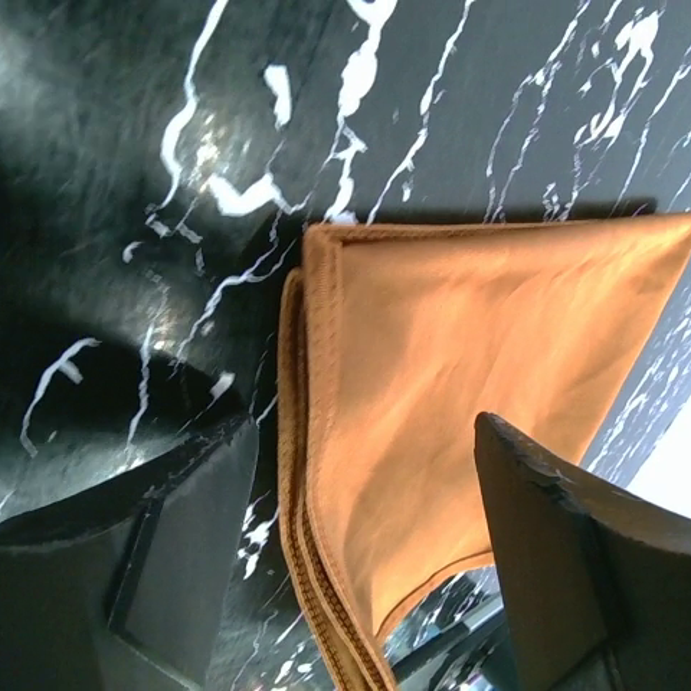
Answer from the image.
I need the approach-axis distance from the fingertips to the cloth @ x=416, y=330. (Unit: meters)
Answer: 0.030 metres
L/R offset to the cloth @ x=416, y=330 from the tips (meters)?
Answer: right 0.016 metres
